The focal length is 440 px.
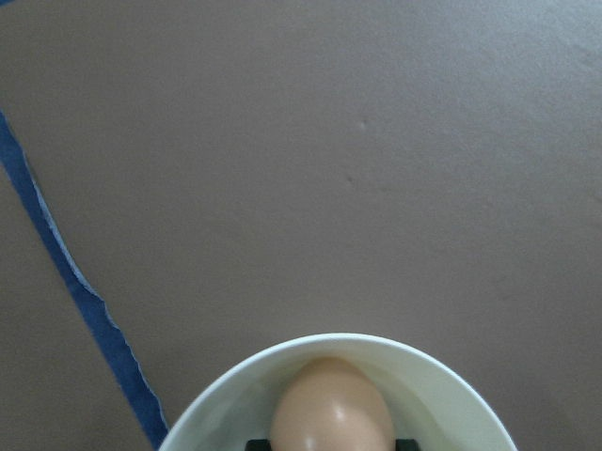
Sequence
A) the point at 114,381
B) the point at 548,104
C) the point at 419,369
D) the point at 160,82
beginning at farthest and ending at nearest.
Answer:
1. the point at 548,104
2. the point at 160,82
3. the point at 114,381
4. the point at 419,369

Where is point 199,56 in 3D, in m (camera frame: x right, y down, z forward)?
(-0.048, -0.080, 0.205)

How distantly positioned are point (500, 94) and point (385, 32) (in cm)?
6.6

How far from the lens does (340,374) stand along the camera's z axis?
0.505 ft

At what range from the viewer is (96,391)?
169mm

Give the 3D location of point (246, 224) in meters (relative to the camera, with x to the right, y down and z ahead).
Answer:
(-0.024, -0.002, 0.190)

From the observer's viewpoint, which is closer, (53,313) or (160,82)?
(53,313)

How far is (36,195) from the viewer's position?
182mm

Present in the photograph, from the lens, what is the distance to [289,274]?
188 millimetres

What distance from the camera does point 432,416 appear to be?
0.17 metres

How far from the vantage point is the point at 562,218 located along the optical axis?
8.25 inches

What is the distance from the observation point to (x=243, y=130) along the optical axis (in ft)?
0.66

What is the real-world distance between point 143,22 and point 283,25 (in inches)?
2.61

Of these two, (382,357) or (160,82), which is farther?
(160,82)

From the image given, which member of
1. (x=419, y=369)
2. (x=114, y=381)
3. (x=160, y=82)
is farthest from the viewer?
(x=160, y=82)

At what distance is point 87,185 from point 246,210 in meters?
0.07

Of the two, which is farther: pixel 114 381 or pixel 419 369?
pixel 114 381

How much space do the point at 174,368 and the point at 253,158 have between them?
3.74 inches

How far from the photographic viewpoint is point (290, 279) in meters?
0.19

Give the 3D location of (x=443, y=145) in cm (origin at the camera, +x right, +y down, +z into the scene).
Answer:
(6.8, -4.0, 21.1)

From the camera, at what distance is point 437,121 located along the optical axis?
21.3cm

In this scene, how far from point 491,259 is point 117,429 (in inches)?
6.80

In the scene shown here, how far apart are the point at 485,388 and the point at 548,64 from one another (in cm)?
16.8
